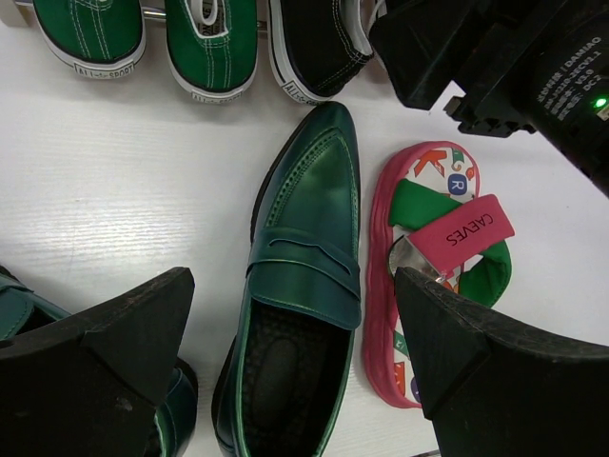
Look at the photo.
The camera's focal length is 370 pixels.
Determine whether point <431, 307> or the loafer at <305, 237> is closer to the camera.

Point <431, 307>, by the look of it.

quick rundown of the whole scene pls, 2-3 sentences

Several shoes are laid out on a white surface, with a shiny green loafer in the middle and part of another at lower left. A red-edged sandal with colorful letters is on the right, and green and black canvas sneakers are along the top. Dark gripper fingers come in from the bottom corners, and a black device with a green light is at upper right.

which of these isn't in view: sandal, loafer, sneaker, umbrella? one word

Umbrella

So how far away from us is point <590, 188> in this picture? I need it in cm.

Depth: 46.8 centimetres.

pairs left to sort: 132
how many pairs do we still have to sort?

132 pairs left

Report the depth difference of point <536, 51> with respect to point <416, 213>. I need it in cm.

Around -16.9 centimetres, I think.

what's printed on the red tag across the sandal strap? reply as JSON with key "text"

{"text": "CAEVES"}

